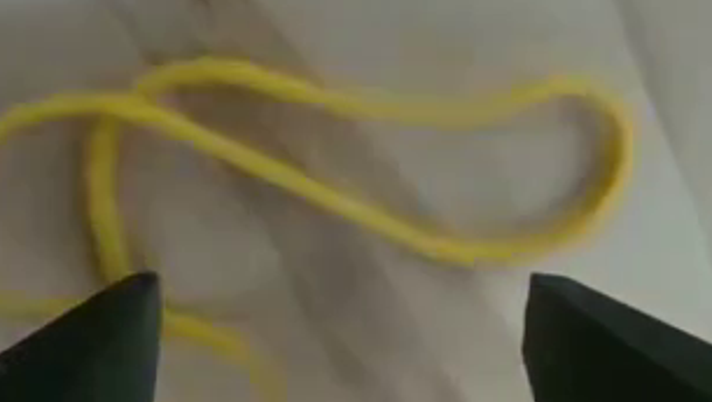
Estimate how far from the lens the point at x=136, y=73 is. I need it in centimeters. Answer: 9.4 centimeters.
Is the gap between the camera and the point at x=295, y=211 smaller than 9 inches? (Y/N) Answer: Y
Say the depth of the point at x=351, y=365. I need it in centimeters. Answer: Its depth is about 11.9 centimeters.
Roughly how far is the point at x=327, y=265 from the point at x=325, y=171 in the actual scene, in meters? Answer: About 0.015 meters.
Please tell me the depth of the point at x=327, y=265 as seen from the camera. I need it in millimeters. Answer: The depth is 111 millimeters.
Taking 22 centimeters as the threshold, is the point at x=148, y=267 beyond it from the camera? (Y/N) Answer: N
